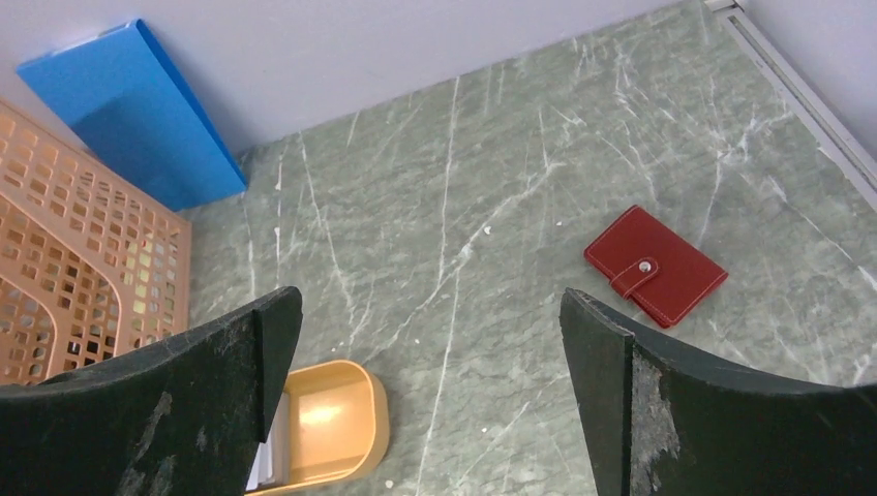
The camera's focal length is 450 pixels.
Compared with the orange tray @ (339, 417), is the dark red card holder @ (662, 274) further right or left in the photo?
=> right
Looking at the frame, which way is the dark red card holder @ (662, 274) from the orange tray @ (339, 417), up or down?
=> up
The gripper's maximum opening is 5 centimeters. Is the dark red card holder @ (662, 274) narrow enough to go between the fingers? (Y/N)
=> N
